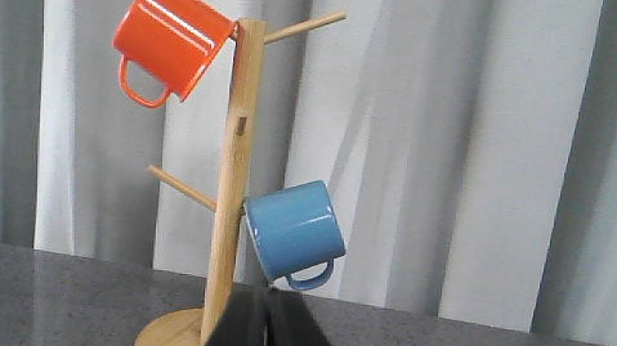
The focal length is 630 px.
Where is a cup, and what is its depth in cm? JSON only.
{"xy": [169, 32], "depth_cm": 45.0}
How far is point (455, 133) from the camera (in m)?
0.65
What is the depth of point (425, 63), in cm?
61.5
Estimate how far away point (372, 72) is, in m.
0.61
